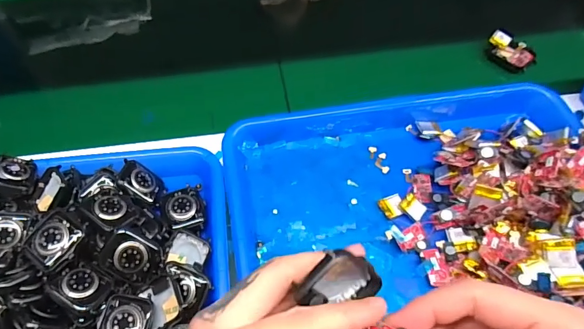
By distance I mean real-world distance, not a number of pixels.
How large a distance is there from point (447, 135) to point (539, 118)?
0.088m

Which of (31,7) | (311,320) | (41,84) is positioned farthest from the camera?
(41,84)

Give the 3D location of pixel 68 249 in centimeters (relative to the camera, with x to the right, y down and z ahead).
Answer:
(-16.6, 6.4, 26.6)

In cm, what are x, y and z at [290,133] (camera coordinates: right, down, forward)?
(-0.4, -3.1, 40.1)

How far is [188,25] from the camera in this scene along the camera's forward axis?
1.045m

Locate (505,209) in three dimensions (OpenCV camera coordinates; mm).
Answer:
(160, 35, 328)

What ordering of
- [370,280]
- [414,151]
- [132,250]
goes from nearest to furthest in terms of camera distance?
[370,280] → [132,250] → [414,151]

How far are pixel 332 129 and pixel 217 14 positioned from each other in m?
0.778

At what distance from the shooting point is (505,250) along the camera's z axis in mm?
328

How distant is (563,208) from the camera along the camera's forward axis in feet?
1.071

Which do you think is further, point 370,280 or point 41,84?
point 41,84

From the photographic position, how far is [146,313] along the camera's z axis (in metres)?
0.269

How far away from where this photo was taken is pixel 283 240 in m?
0.343

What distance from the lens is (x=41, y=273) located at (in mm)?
260

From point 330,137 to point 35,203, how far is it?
28.8 cm

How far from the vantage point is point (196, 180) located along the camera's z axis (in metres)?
0.368

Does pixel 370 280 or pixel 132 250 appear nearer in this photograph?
pixel 370 280

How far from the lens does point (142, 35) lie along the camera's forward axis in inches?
39.92

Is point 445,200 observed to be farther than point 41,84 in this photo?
No

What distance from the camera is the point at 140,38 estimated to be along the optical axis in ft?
3.334

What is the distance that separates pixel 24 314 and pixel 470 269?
0.339 m

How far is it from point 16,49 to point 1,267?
0.811m

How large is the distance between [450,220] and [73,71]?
0.966 m
